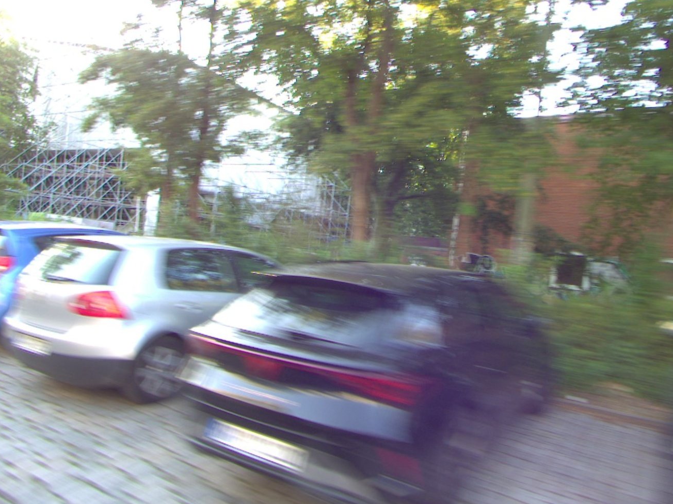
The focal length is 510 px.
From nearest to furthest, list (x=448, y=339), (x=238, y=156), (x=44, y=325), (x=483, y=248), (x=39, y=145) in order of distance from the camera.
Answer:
(x=448, y=339) → (x=44, y=325) → (x=238, y=156) → (x=483, y=248) → (x=39, y=145)

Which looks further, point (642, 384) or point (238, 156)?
point (238, 156)

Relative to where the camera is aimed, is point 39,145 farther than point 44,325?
Yes

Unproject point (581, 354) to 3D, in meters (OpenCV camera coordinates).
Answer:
(3.02, 1.22, 6.13)

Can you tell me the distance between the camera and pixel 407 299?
2839 mm

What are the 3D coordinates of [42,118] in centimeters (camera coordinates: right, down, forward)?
(-2371, -1031, 4252)

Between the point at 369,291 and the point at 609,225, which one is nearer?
the point at 369,291

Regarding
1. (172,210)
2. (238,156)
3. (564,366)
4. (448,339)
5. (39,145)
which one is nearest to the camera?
(448,339)

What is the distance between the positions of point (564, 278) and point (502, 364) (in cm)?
2048

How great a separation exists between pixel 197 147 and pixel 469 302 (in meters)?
8.33

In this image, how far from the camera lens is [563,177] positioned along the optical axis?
7071 mm

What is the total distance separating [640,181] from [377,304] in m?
6.02

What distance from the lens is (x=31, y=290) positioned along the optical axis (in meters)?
4.59

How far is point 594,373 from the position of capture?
19.5 feet

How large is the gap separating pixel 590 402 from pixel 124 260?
5.26m

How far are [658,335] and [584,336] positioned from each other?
0.86 meters

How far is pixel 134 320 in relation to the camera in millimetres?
4406

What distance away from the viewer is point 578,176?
6.98 m

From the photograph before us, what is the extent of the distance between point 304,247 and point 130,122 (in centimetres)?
365

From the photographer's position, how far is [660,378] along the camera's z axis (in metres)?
5.97

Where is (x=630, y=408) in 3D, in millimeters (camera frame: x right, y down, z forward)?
(3336, 1714, 5603)

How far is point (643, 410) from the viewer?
18.3ft

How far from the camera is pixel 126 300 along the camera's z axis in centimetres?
436
